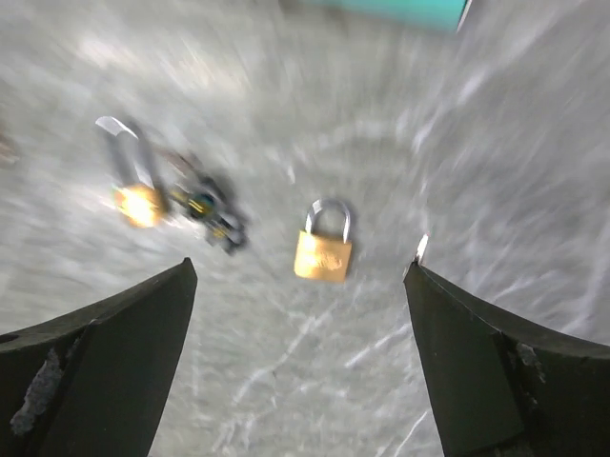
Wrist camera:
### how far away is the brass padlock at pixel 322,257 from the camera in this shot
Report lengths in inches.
10 in

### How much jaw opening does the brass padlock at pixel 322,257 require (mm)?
37 mm

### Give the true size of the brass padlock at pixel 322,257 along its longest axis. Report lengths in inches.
2 in

